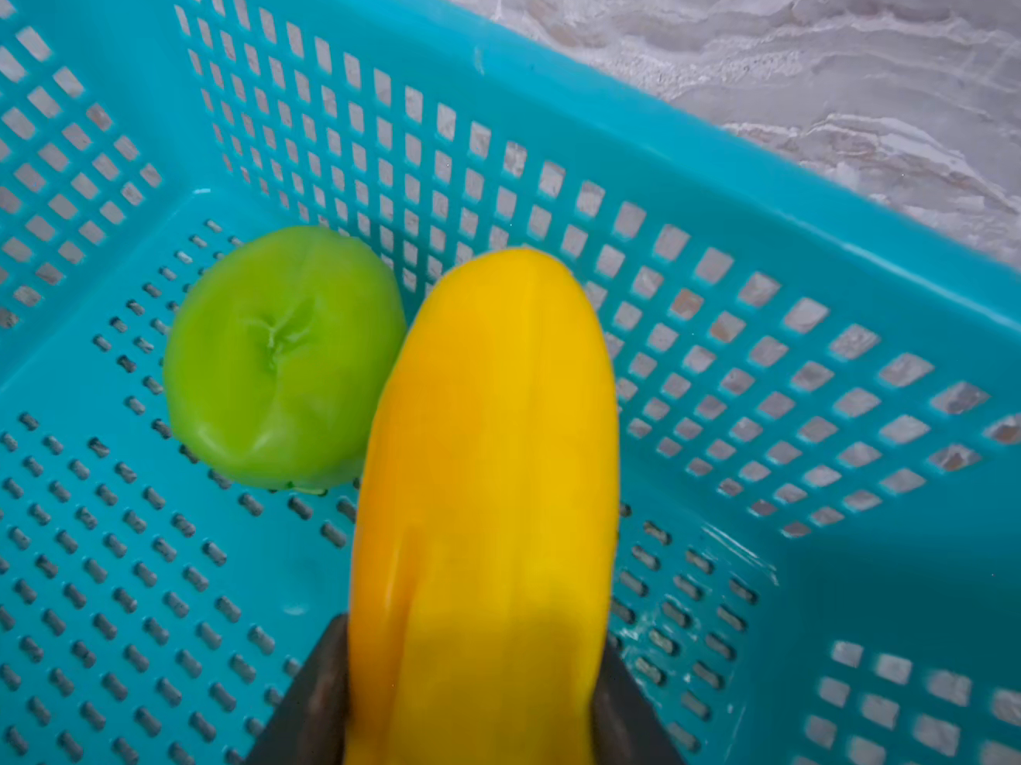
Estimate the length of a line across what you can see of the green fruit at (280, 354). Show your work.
Physical size ≈ 6.8 cm
Edge pixels: (238, 482), (323, 228)
Apparent size = √((323 - 238)² + (482 - 228)²) = 268 px
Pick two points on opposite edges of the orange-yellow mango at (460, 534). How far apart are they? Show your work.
Physical size ≈ 4.0 cm
Edge pixels: (357, 529), (617, 542)
Apparent size = √((617 - 357)² + (542 - 529)²) = 260 px
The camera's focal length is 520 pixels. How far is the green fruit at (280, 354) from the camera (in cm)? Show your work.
Distance from the camera = focal length · physical size / apparent size = 520 · 6.8 / 268 = 13.2 cm
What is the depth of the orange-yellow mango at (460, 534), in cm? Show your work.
Distance from the camera = focal length · physical size / apparent size = 520 · 4.0 / 260 = 8.0 cm
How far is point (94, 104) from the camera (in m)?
0.192
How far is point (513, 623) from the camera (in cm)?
7.1
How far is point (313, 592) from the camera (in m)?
0.174
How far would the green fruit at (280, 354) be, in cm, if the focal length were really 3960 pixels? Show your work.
Distance from the camera = focal length · physical size / apparent size = 3960 · 6.8 / 268 = 100.5 cm
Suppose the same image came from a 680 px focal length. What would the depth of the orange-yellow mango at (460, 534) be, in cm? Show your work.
Distance from the camera = focal length · physical size / apparent size = 680 · 4.0 / 260 = 10.5 cm
